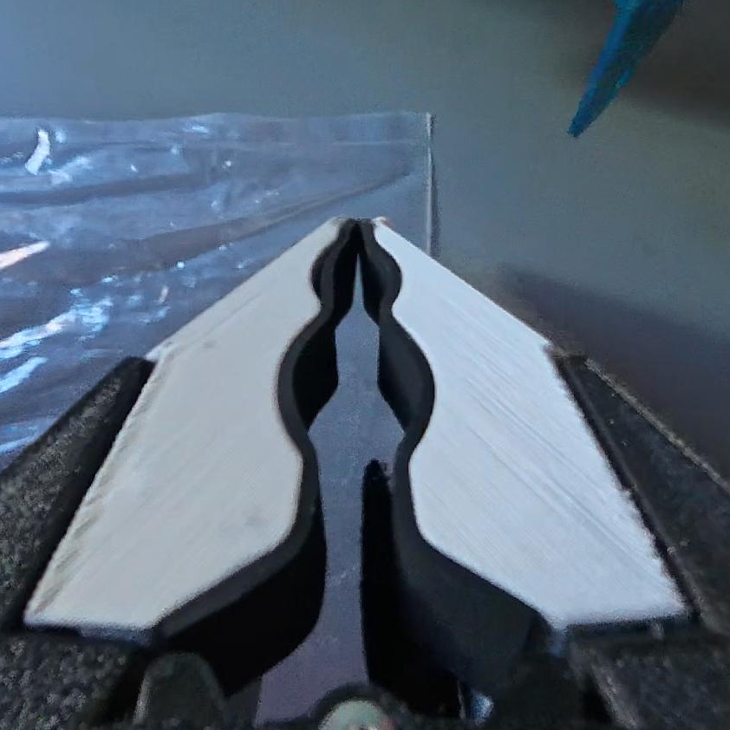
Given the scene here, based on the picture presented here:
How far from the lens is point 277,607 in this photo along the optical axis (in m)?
0.074

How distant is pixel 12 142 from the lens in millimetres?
178

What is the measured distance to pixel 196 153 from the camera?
0.175m

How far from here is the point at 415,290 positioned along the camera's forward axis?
10.8cm

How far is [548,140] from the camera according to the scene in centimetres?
17.2

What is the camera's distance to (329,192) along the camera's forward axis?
6.83 inches

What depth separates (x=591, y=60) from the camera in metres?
0.172

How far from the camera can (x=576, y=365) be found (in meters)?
0.094

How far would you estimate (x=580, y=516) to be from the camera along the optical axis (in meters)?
0.075
